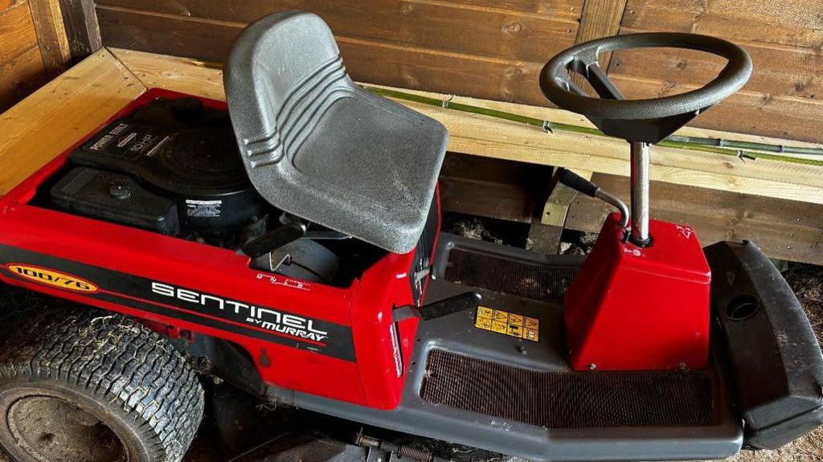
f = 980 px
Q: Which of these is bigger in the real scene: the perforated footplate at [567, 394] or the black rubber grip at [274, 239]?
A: perforated footplate
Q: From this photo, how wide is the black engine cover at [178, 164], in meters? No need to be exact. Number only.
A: 0.3
